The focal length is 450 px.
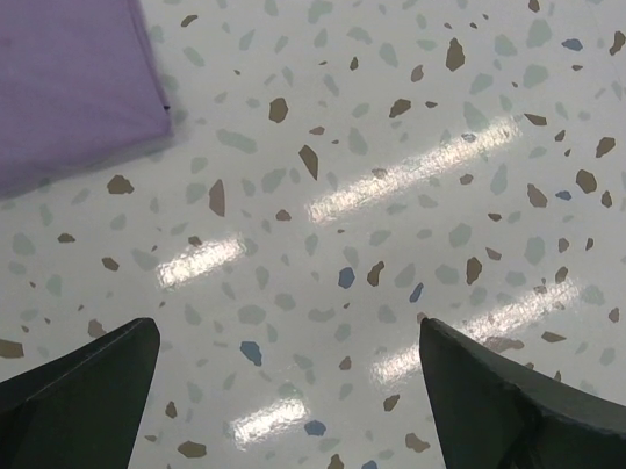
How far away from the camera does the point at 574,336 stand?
1.108ft

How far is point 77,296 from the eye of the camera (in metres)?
0.332

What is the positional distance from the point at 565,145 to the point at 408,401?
227mm

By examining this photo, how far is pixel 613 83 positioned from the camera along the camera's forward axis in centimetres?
34.9

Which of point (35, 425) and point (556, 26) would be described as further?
point (556, 26)

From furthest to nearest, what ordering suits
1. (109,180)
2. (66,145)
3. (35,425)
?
1. (109,180)
2. (66,145)
3. (35,425)

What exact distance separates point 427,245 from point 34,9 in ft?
1.070

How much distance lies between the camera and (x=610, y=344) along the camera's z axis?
33.8 cm

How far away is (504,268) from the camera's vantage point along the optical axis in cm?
34.0

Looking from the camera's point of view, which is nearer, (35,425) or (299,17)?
(35,425)

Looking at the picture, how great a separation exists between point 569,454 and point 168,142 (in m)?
0.327

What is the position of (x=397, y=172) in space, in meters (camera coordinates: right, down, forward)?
(0.063, -0.046, 0.342)

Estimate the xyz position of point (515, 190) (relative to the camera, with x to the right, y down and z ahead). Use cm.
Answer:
(15.3, -3.3, 34.3)

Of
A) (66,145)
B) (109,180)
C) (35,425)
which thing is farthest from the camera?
(109,180)

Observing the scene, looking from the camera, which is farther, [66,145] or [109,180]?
[109,180]

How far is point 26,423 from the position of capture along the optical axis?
3.02 inches

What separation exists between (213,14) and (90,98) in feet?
0.363

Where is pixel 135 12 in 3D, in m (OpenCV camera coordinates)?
(-0.129, -0.161, 0.331)

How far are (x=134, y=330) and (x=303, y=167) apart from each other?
23.2cm

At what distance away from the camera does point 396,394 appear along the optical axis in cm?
33.3

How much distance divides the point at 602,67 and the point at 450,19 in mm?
123

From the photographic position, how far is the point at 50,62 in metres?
0.316

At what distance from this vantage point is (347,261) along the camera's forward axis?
33.8cm
